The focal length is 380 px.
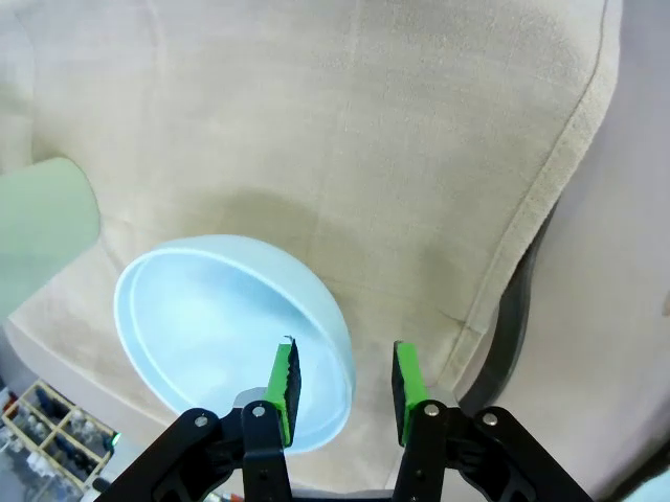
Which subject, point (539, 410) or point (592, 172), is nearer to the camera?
point (592, 172)

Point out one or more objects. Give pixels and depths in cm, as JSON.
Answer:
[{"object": "bowl", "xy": [210, 324], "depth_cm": 16.9}]

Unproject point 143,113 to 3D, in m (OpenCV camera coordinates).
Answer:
(-0.096, -0.073, 0.164)

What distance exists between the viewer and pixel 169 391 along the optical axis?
167 millimetres

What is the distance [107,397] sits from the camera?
33.3 centimetres

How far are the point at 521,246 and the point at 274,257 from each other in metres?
0.09

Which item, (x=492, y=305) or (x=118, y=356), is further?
(x=118, y=356)

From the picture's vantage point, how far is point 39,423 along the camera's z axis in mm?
2172

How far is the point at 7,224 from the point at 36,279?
0.04m

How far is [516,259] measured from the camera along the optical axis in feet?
0.43

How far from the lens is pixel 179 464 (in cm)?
8.0

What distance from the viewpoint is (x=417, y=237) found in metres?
0.16

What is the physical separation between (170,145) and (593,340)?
0.23m

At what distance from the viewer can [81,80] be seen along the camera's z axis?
0.16m

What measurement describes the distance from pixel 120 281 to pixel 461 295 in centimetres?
14.6

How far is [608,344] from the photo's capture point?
0.16 meters

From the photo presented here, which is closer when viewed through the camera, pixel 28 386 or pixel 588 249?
pixel 588 249

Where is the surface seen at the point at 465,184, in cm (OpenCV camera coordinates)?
(5.1, -3.0, 14.3)
